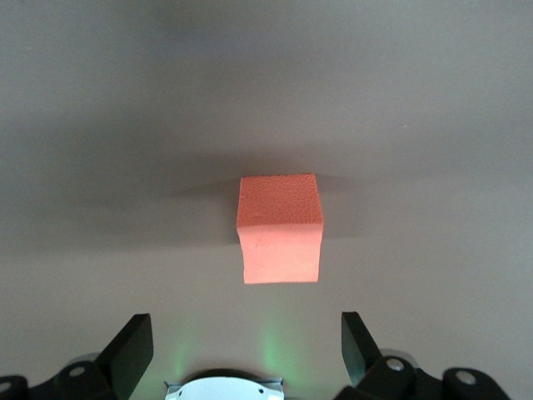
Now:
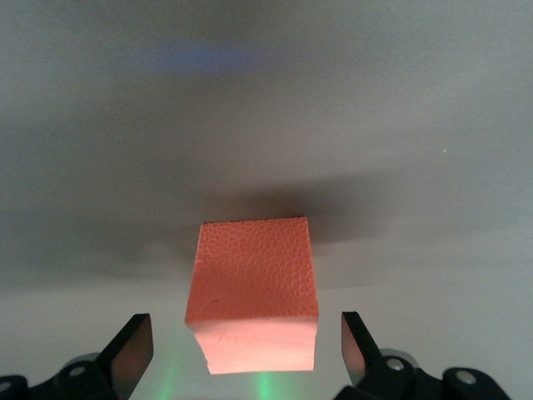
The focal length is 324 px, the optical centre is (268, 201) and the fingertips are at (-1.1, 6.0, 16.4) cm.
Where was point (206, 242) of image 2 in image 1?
[245, 187]
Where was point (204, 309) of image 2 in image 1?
[248, 221]
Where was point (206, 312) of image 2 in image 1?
[249, 222]
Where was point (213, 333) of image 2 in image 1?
[253, 239]
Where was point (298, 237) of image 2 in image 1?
[309, 184]
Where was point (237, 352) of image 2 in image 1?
[266, 260]
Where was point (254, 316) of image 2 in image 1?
[281, 224]
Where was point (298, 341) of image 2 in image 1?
[308, 249]
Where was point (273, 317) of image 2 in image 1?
[294, 225]
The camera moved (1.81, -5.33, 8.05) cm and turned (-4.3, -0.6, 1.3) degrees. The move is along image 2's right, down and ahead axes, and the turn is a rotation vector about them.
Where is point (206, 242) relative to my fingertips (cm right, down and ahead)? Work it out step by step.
Match in image 1: (245, 187)
Lens distortion: small
Corrected for the turn = (245, 187) rotated by (4.3, 0.6, -1.3) degrees = (248, 163)
Shift in y = 163 - 242 = -79 px
Pixels from centre = 163 - 201 = -38 px
Depth = (focal length * move down - pixels from centre * move ahead) / shift = (324 * (-5.33) - (-38) * 8.05) / (-79) = (-1726.92 - (-305.9)) / (-79) = -1421.02 / (-79) = 18.0 cm
Right of the camera = (x - centre x) * depth / focal length = (206 - 268) * 18.0 / 324 = -3.4 cm
Down from the camera = (y - centre y) * depth / focal length = (242 - 201) * 18.0 / 324 = 2.3 cm
From the fingertips = (right, down, depth) - fingertips = (-3.4, 2.3, 18.0) - (-1.1, 6.0, 16.4) = (-2.3, -3.7, 1.6) cm
Between the fingers? no
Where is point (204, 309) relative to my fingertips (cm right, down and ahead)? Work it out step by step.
Match in image 1: (248, 221)
Lens distortion: small
Corrected for the turn = (248, 221) rotated by (4.3, 0.6, -1.3) degrees = (252, 197)
Shift in y = 197 - 309 = -112 px
Pixels from centre = 197 - 201 = -4 px
Depth = (focal length * move down - pixels from centre * move ahead) / shift = (324 * (-5.33) - (-4) * 8.05) / (-112) = (-1726.92 - (-32.2)) / (-112) = -1694.72 / (-112) = 15.1 cm
Right of the camera = (x - centre x) * depth / focal length = (204 - 268) * 15.1 / 324 = -3.0 cm
Down from the camera = (y - centre y) * depth / focal length = (309 - 201) * 15.1 / 324 = 5.0 cm
From the fingertips = (right, down, depth) - fingertips = (-3.0, 5.0, 15.1) - (-1.1, 6.0, 16.4) = (-1.9, -1.0, -1.3) cm
Between the fingers? maybe
